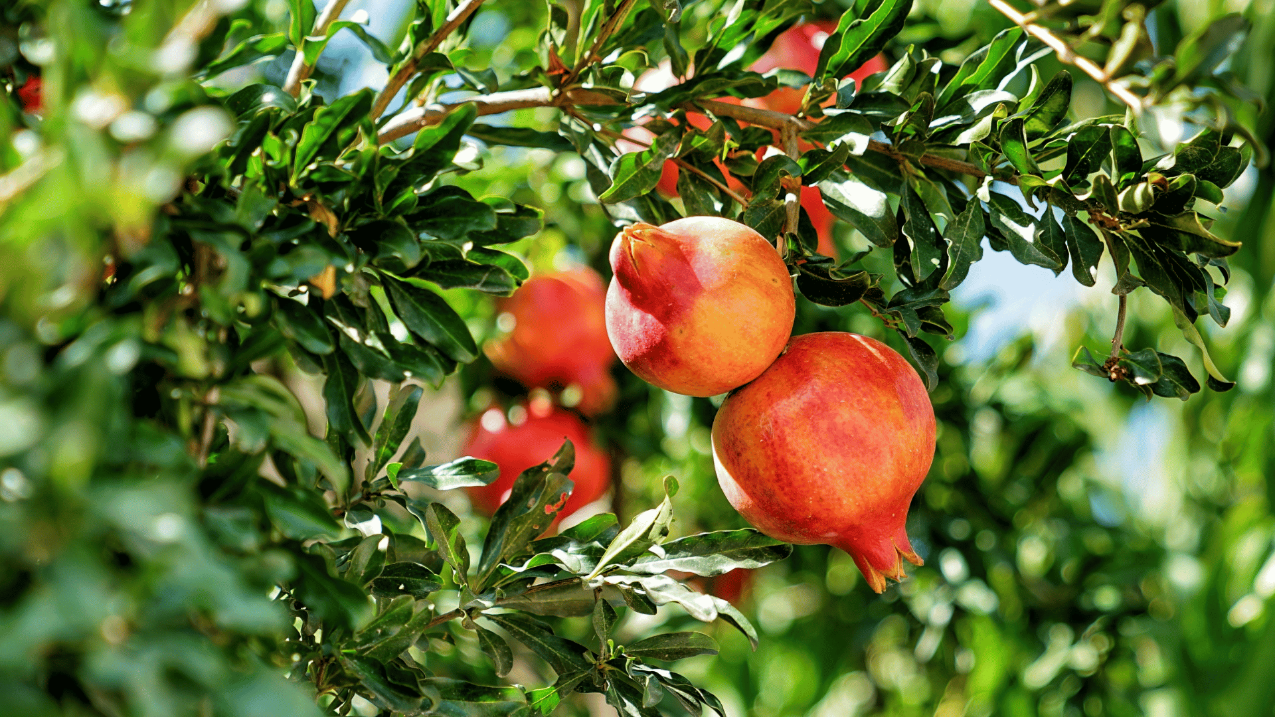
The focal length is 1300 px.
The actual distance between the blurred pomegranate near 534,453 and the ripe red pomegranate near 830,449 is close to 12.5 inches.
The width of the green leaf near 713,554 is 0.6 inches.
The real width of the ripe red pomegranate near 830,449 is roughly 3.1 inches.
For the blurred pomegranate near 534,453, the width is 3.4 inches.
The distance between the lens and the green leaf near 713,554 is 18.2 inches.
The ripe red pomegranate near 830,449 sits 17.6 inches from the camera.
